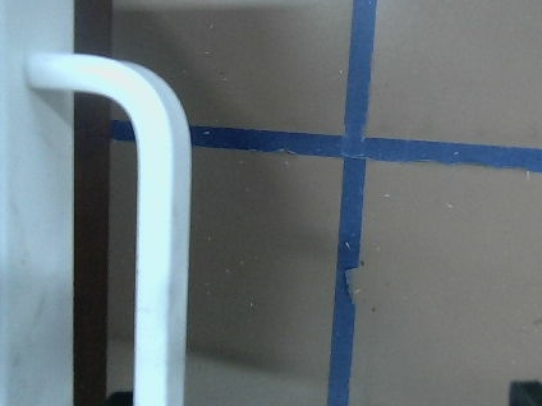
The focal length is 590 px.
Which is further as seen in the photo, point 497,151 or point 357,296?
point 357,296

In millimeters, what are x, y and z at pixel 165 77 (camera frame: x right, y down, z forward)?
(-49, -59, 276)

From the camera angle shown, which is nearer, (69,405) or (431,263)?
(69,405)

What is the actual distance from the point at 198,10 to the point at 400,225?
0.434ft

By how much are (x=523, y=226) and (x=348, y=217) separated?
0.073 m

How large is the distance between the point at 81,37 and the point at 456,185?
160 mm

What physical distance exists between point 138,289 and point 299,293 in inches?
5.89

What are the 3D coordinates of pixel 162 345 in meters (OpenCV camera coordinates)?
(-0.024, 0.031, 0.132)

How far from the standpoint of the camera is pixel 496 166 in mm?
244

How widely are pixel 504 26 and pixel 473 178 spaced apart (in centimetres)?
6.3

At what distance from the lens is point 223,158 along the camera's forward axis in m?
0.274

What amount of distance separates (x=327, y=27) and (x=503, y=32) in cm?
7.2

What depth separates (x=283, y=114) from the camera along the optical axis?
264 mm

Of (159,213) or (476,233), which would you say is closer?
(159,213)

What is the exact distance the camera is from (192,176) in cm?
27.9

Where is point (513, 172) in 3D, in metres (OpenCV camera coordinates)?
(0.100, -0.012, 0.243)

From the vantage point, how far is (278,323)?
10.97 inches

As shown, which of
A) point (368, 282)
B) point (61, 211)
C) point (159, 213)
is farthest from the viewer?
point (368, 282)

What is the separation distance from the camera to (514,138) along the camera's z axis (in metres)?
0.241

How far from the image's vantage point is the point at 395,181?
0.255 m

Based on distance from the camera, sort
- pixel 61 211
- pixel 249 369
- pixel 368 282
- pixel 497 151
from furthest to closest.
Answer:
pixel 249 369
pixel 368 282
pixel 497 151
pixel 61 211

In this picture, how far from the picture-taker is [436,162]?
25.0 cm

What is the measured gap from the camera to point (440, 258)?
255 millimetres
